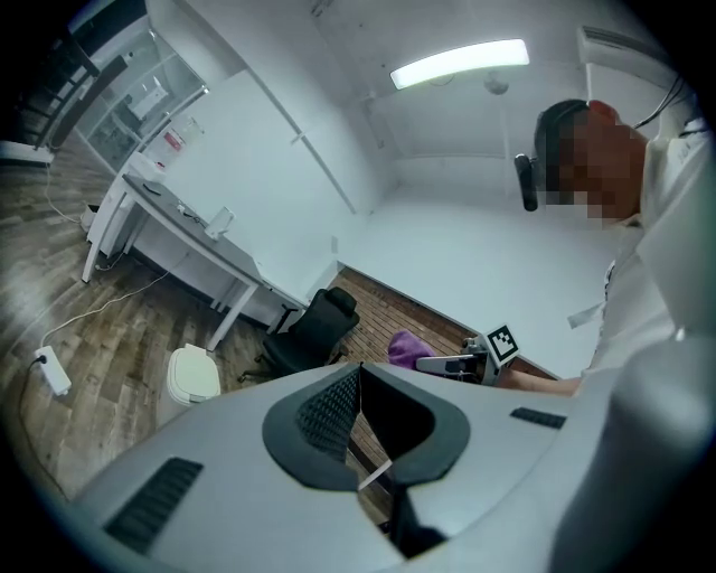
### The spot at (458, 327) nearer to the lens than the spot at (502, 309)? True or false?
false

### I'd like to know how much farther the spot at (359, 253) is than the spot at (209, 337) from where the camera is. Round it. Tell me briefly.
My estimate is 1.0m.

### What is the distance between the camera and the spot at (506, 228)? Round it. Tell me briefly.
Its depth is about 1.3m.

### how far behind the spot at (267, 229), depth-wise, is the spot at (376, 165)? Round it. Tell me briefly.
0.5m behind.

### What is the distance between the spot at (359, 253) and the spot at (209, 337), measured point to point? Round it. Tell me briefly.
Close to 1.9m.

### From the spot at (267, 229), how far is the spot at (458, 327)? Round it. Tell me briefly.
The distance is about 2.1m.

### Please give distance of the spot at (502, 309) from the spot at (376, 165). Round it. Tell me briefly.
The distance is about 2.4m.

